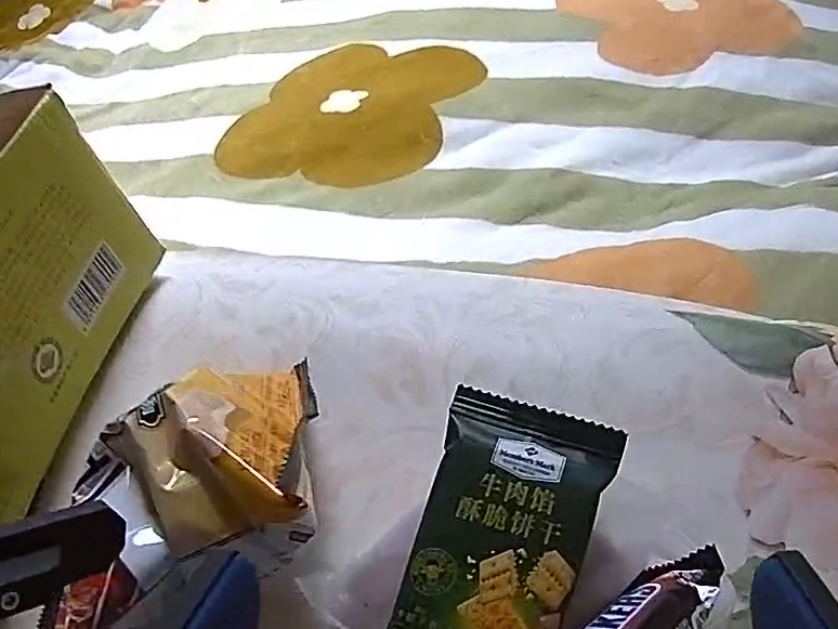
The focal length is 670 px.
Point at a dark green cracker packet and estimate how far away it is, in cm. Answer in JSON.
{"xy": [502, 536], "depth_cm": 18.3}
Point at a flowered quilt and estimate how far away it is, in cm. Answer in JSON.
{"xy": [749, 106], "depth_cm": 58.8}
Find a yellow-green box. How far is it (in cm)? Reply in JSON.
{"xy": [15, 282], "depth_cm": 23.0}
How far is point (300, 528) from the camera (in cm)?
19.3
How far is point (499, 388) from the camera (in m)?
0.261
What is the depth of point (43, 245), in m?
0.243
